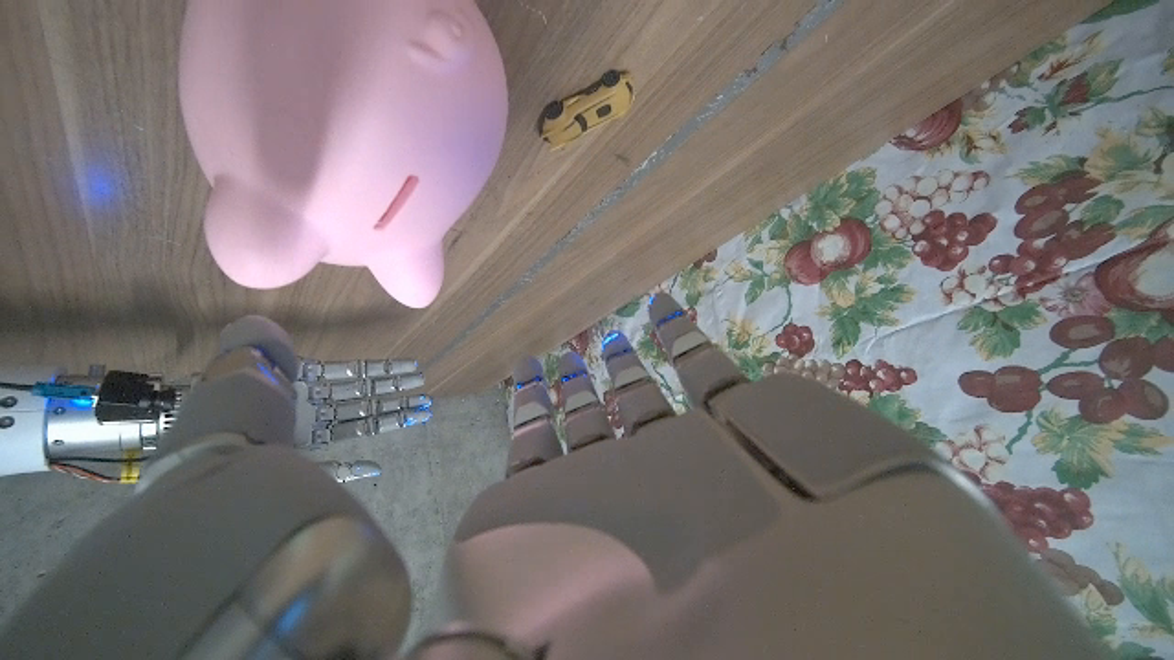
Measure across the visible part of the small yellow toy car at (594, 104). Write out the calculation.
Physical size ~ 7.0 cm
Edge pixels: (540, 133), (631, 85)
Size in pixels = sqrt((631 - 540)**2 + (133 - 85)**2) = 103 px
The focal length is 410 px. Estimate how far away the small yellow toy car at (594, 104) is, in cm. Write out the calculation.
Distance from the camera = focal length * physical size / size in pixels = 410 * 7.0 / 103 = 27.9 cm
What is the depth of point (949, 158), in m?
0.430
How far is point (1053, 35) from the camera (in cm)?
37.5
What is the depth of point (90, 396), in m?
0.293
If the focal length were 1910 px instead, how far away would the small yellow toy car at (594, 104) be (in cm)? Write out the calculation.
Distance from the camera = focal length * physical size / size in pixels = 1910 * 7.0 / 103 = 129.8 cm
